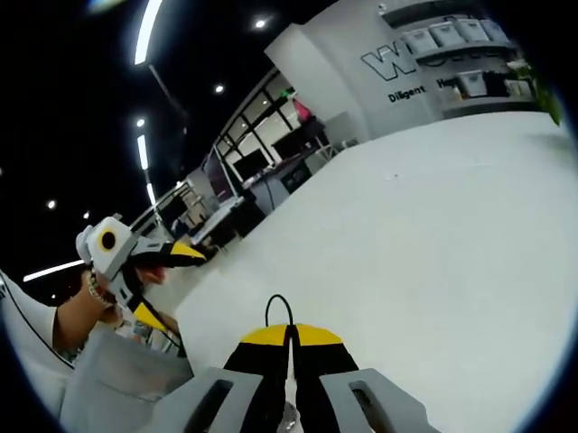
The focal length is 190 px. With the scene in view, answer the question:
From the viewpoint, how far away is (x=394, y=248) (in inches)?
9.62

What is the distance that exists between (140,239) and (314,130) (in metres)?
2.444

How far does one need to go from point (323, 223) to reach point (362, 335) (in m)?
0.288

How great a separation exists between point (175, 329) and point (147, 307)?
0.842 m

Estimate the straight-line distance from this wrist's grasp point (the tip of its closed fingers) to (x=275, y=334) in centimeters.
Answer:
4.1

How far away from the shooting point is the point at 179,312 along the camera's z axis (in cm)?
46.2

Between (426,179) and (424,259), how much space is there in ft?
0.737

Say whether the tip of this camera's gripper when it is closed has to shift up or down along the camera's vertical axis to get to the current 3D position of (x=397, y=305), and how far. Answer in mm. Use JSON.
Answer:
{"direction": "down", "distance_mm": 22}

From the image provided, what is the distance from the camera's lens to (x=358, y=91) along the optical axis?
1.709 m

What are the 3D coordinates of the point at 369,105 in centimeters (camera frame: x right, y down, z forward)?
(91.5, -144.7, 175.1)

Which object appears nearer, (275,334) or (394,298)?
(275,334)

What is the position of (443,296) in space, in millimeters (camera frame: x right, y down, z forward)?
(159, 70, 143)

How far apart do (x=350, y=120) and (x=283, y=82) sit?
1.734 m

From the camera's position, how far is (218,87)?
250.3 centimetres

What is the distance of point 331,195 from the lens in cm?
54.5

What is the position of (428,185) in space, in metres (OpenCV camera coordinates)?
(0.276, -0.088, 0.305)

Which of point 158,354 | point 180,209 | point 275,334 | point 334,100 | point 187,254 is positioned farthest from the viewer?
point 180,209

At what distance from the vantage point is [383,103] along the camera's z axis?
1676 millimetres

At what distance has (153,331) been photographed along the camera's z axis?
0.640m

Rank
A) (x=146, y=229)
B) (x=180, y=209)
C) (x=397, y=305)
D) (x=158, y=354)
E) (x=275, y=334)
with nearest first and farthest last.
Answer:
(x=275, y=334) < (x=397, y=305) < (x=158, y=354) < (x=180, y=209) < (x=146, y=229)

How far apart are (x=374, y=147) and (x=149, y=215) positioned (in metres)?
5.632

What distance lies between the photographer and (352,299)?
0.218 meters

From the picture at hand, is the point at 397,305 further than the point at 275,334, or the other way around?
the point at 397,305

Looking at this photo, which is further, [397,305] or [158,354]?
[158,354]

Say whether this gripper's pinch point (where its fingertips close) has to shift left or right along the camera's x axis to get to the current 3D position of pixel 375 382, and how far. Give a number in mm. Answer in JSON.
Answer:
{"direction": "right", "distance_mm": 24}

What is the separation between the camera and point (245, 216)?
8.861 feet

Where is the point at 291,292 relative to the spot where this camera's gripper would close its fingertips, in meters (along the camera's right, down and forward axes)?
(-0.004, 0.041, 0.171)
